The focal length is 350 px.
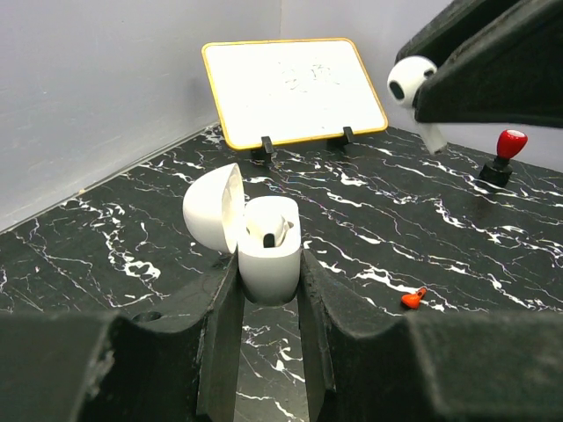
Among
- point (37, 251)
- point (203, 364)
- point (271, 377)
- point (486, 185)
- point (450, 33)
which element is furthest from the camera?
point (486, 185)

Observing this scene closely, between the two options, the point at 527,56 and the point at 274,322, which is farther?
the point at 274,322

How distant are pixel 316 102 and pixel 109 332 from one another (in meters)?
0.60

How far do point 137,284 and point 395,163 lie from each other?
42.9 cm

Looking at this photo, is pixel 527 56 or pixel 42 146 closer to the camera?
pixel 527 56

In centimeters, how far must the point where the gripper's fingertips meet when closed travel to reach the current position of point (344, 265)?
24.8

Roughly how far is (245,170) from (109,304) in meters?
0.28

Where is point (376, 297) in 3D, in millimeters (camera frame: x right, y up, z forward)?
(103, -85, 348)

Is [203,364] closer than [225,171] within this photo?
Yes

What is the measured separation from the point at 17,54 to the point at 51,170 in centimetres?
14.4

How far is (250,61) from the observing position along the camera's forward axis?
0.59 metres

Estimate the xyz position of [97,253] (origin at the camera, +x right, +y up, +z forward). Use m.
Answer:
(-0.200, -0.045, 0.385)

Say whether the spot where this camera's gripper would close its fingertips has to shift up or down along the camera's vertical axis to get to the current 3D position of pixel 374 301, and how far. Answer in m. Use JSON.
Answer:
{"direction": "down", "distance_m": 0.070}

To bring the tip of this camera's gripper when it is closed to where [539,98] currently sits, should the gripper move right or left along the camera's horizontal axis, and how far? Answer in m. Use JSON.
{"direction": "right", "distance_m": 0.077}

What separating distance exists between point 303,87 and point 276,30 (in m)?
0.27

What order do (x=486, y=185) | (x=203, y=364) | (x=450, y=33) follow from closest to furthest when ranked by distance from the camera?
(x=203, y=364) → (x=450, y=33) → (x=486, y=185)

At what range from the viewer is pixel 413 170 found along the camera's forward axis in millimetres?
549

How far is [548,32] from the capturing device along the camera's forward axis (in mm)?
85

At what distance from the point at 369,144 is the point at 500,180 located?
0.698ft

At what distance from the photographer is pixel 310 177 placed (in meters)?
0.53

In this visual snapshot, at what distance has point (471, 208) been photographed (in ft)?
1.56

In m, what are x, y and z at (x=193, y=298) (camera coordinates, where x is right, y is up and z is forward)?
(-0.021, -0.022, 0.091)

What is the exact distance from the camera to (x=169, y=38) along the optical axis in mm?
558

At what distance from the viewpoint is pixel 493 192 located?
1.671ft

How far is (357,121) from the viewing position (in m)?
0.60

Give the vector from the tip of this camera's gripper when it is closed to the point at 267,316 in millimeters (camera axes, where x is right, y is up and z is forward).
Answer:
(-5, -78, 178)

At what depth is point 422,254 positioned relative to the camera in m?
0.40
